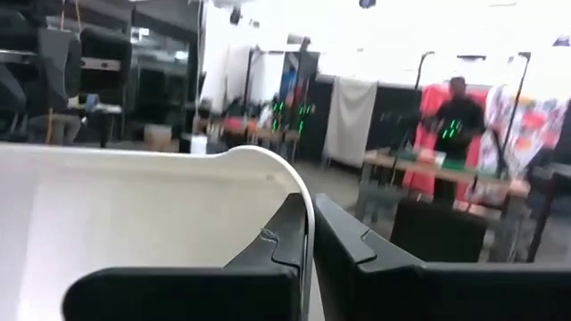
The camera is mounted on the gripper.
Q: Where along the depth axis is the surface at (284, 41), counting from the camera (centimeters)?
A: 459.5 centimeters
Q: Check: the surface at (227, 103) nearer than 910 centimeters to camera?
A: yes
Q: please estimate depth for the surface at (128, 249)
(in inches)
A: 7.2 inches
